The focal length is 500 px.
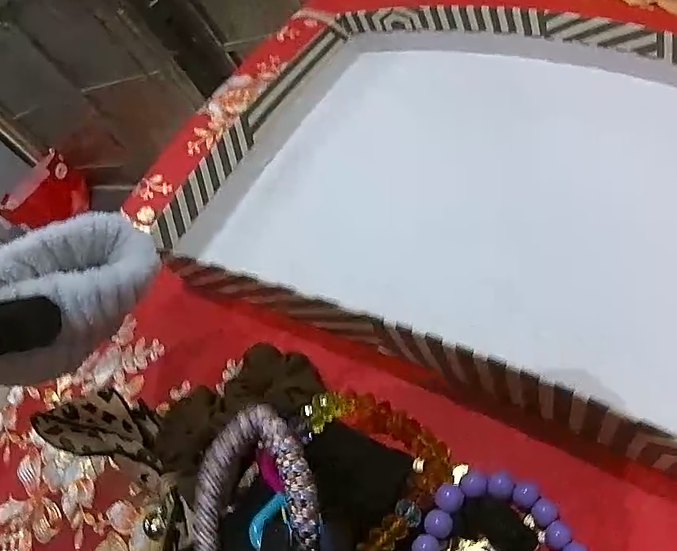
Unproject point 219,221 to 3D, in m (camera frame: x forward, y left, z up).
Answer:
(0.288, 0.069, 0.033)

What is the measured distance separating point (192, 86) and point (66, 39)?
1.664 feet

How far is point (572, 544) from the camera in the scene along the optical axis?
12.7 cm

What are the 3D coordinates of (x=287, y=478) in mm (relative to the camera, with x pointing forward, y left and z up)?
(120, 13, -52)

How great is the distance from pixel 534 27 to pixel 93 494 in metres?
0.366

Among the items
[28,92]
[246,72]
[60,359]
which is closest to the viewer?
[60,359]

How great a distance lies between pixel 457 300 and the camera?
0.201m

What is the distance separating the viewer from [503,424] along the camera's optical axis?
0.544 ft

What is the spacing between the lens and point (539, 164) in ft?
0.750

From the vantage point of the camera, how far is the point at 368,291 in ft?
0.722

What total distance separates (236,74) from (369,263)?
25.1 cm

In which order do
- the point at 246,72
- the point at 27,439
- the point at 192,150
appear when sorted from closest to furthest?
the point at 27,439 → the point at 192,150 → the point at 246,72

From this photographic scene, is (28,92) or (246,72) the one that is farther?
(28,92)

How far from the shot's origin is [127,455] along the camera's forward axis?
187 mm

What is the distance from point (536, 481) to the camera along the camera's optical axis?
0.490 ft

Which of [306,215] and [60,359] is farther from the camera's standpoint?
[306,215]

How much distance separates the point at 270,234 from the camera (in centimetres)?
26.8

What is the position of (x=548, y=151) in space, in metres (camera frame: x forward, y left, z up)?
(0.232, -0.104, 0.067)

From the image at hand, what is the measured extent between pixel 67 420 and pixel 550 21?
33.7 cm

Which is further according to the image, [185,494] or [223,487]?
[185,494]

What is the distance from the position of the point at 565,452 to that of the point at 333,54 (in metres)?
0.297

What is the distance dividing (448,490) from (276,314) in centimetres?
12.2

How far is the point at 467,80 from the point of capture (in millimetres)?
290
